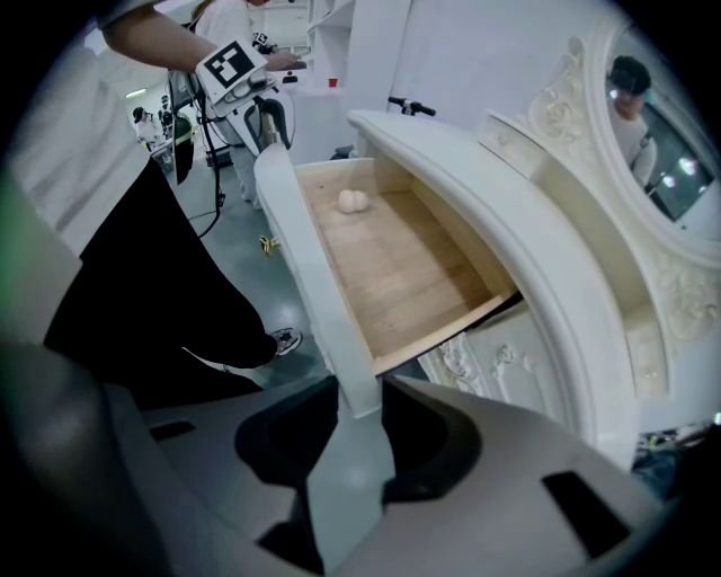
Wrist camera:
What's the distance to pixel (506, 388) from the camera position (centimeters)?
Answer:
Estimated at 16.7 centimeters.
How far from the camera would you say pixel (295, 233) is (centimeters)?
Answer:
It's about 12.7 centimeters away.
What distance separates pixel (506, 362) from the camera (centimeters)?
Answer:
About 16.7 centimeters from the camera.
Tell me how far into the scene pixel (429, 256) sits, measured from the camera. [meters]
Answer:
Its depth is about 0.275 meters.
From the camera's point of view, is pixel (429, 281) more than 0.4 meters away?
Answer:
no
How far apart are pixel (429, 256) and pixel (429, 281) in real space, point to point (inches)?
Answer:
Somewhere around 1.9 inches.
